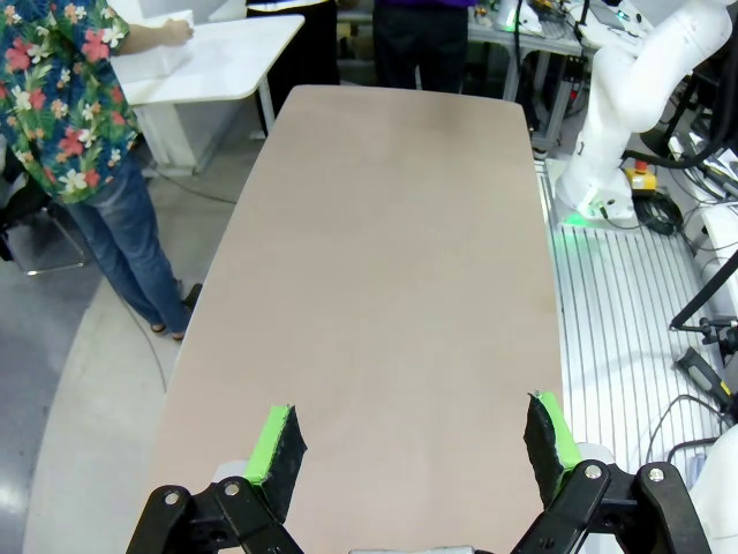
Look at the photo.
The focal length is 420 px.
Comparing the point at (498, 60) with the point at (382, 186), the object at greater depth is the point at (498, 60).
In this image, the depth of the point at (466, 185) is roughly 81.0 cm.
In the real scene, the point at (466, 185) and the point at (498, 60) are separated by 194.3 cm, point to point.
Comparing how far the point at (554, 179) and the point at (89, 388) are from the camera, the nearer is the point at (554, 179).
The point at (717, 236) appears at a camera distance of 79.3 cm.
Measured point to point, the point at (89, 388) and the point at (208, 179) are 125.7 cm apart.
